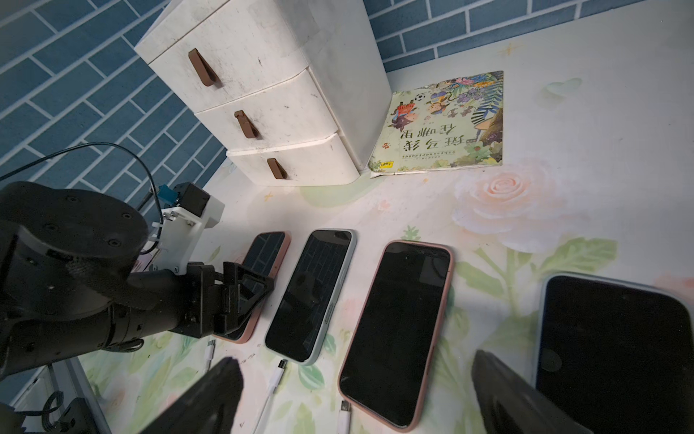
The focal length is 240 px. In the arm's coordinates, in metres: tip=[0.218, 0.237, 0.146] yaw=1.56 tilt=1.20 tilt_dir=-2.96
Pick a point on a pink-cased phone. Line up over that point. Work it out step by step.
Pink-cased phone: pixel (449, 275)
Going straight down, the gripper lands at: (429, 405)
Offset right in the picture ≈ 0.040 m
Offset up in the picture ≈ 0.092 m
Picture right, in the arm's axes = (cos(yaw), sin(yaw)) = (cos(1.56), sin(1.56)) = (0.011, 1.000)
Picture up, in the arm's axes = (-sin(yaw), cos(yaw)) = (-1.000, 0.011)
Move = offset right · picture right + offset up · picture up = 0.040 · (0.011, 1.000) + 0.092 · (-1.000, 0.011) = (-0.092, 0.041) m
Goal = tip + move = (0.218, 0.237) + (-0.092, 0.041) = (0.126, 0.278) m
Distance to move = √((-0.092)² + 0.041²) = 0.101 m
Lined up before moving (within 0.02 m)? 0.101 ≥ 0.02, so no
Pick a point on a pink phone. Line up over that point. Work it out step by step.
Pink phone: pixel (384, 373)
Going straight down, the gripper lands at: (429, 405)
Offset right in the picture ≈ -0.031 m
Offset up in the picture ≈ 0.022 m
Picture right, in the arm's axes = (cos(yaw), sin(yaw)) = (cos(1.56), sin(1.56)) = (0.011, 1.000)
Picture up, in the arm's axes = (-sin(yaw), cos(yaw)) = (-1.000, 0.011)
Move = offset right · picture right + offset up · picture up = -0.031 · (0.011, 1.000) + 0.022 · (-1.000, 0.011) = (-0.022, -0.031) m
Goal = tip + move = (0.218, 0.237) + (-0.022, -0.031) = (0.196, 0.206) m
Distance to move = √((-0.022)² + (-0.031)²) = 0.038 m
Lined up before moving (within 0.02 m)? 0.038 ≥ 0.02, so no
